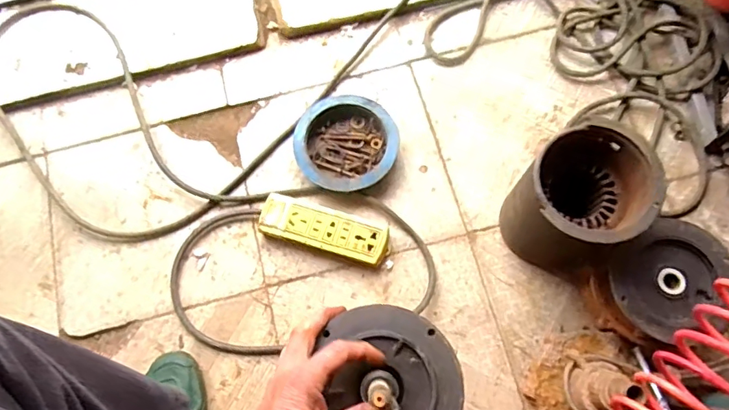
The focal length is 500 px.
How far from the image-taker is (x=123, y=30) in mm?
866

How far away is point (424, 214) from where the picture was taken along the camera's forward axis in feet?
2.50

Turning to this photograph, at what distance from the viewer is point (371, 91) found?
834 millimetres

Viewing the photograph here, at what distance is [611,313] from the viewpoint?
2.096 feet

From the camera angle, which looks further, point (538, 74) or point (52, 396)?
point (538, 74)

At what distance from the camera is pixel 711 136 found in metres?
0.78

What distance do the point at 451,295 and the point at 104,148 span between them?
1.973 feet

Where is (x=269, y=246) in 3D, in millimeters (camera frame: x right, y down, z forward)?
(-145, 63, 759)

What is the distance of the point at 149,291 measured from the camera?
0.74 meters

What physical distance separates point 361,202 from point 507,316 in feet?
0.89

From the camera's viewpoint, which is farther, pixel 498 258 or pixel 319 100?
pixel 319 100

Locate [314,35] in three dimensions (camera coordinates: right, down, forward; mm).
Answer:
(-86, -291, 871)

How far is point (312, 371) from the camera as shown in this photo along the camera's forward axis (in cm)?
40.3

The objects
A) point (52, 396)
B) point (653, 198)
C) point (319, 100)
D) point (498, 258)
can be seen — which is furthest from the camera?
point (319, 100)

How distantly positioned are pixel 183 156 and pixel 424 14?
0.47 metres

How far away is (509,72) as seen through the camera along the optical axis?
0.84m

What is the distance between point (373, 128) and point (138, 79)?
406mm

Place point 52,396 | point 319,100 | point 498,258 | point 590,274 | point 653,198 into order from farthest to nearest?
point 319,100
point 498,258
point 590,274
point 653,198
point 52,396

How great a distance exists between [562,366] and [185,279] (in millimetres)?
544

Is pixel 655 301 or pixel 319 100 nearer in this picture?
pixel 655 301

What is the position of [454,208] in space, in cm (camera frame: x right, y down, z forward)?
(13.7, 0.6, 76.4)

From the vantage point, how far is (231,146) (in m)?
0.82

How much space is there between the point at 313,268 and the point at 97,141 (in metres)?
0.42
